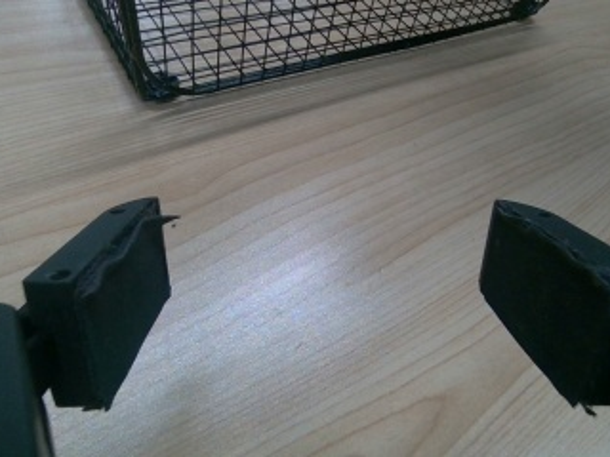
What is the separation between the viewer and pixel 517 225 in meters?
0.090

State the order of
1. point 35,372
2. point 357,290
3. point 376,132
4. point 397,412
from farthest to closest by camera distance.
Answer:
1. point 376,132
2. point 357,290
3. point 397,412
4. point 35,372

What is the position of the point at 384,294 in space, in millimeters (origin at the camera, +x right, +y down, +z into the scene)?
(33, 27, 173)

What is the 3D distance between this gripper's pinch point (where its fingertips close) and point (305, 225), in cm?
7.7

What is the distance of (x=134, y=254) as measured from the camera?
86 mm

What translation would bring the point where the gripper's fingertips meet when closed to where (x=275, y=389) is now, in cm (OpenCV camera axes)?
(-1.4, 6.1, 3.7)

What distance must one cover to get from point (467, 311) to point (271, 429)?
0.095 metres

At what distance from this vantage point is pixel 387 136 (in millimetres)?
227

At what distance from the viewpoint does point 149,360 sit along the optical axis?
0.142 metres

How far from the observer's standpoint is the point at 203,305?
156 millimetres

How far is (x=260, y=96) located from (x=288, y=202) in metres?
0.072

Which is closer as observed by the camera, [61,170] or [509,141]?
[61,170]

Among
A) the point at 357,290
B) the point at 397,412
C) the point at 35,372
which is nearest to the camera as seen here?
the point at 35,372

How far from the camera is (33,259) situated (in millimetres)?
153

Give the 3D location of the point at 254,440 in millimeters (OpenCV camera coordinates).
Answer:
(-17, 70, 135)

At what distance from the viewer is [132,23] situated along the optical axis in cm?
16.6

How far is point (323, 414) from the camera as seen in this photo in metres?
0.143

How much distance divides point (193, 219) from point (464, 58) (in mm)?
224

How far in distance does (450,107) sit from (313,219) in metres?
0.128

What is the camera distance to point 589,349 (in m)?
0.072

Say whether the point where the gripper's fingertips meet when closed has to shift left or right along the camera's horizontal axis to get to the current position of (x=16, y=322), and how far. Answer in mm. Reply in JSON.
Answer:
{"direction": "left", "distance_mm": 50}

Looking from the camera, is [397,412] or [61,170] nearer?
[397,412]

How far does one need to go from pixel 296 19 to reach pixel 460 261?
18.9cm

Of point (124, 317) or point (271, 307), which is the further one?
point (271, 307)

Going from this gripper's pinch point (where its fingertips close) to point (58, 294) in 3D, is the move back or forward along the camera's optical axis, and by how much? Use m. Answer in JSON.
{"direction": "back", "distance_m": 0.040}

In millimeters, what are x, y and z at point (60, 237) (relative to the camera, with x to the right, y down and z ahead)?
(-96, 3, 160)

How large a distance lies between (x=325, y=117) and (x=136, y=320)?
0.166m
